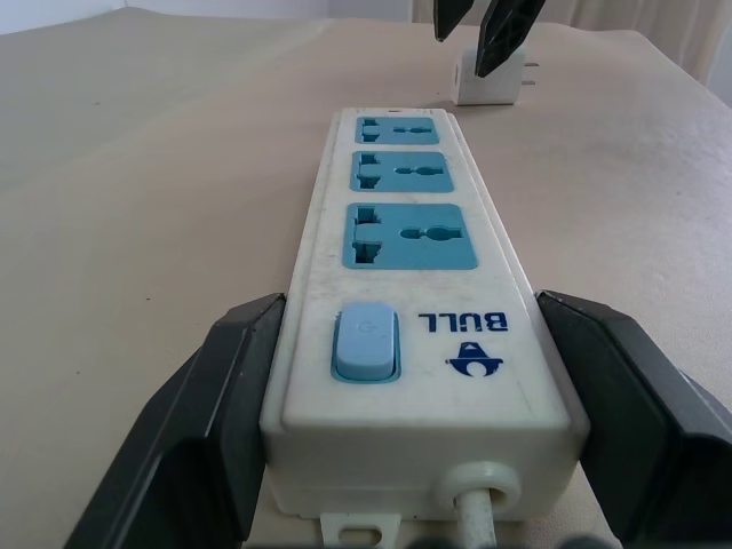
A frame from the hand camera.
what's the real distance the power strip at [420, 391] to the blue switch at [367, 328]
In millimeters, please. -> 15mm
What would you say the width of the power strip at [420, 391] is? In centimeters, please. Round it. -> 6cm
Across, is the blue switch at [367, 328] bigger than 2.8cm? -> no
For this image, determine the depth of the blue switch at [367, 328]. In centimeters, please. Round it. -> 8cm
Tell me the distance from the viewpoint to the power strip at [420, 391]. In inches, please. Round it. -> 3in
